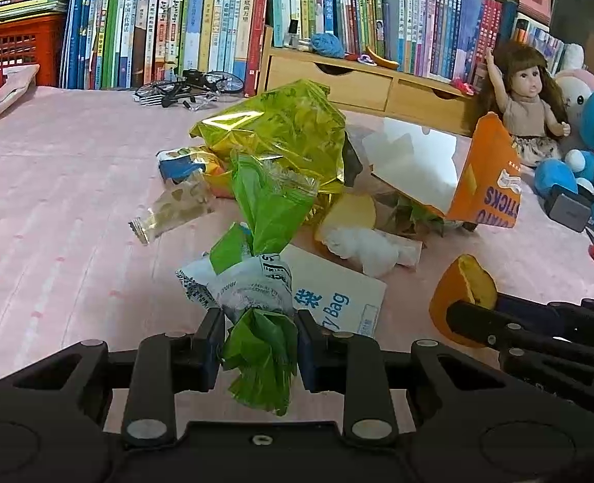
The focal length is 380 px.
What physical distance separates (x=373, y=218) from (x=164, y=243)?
0.544 feet

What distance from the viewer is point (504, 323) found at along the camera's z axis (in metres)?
0.168

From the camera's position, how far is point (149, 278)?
0.227 m

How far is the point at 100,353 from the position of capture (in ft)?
0.276

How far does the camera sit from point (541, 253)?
36.3 centimetres

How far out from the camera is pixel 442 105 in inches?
27.74

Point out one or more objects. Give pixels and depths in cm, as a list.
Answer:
- green plastic wrapper (264, 209): 16.4 cm

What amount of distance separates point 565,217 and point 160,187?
1.694 feet

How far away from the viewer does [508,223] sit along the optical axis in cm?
29.9

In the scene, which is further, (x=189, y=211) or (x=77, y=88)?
(x=77, y=88)

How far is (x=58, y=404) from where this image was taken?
5.8cm

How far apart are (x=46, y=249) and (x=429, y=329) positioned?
0.265 metres

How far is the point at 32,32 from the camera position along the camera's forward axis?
0.450 metres

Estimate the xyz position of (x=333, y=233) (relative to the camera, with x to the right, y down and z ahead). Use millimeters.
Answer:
(25, -6, 265)

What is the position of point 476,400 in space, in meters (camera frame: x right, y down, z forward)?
(0.037, 0.032, 0.067)

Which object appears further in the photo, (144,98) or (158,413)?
(144,98)

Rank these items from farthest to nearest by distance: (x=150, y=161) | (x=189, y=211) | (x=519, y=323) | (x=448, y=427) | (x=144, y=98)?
(x=144, y=98)
(x=150, y=161)
(x=189, y=211)
(x=519, y=323)
(x=448, y=427)

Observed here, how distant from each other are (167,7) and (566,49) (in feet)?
2.718
